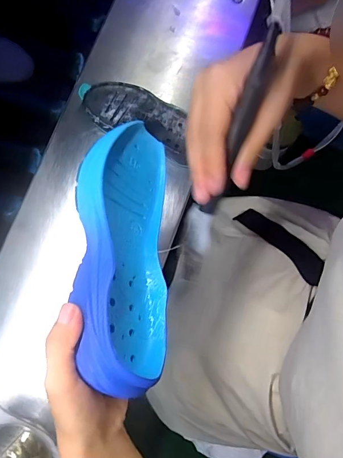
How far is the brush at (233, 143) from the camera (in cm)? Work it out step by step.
Edge pixels: (276, 22), (181, 274)
Actual size across the view ~ 18.7 cm
Size in pixels = sqrt((276 - 181)**2 + (274 - 22)**2) = 269 px
Focal length ~ 360 px
Depth = focal length * actual size / size in pixels = 360 * 18.7 / 269 = 25.0 cm
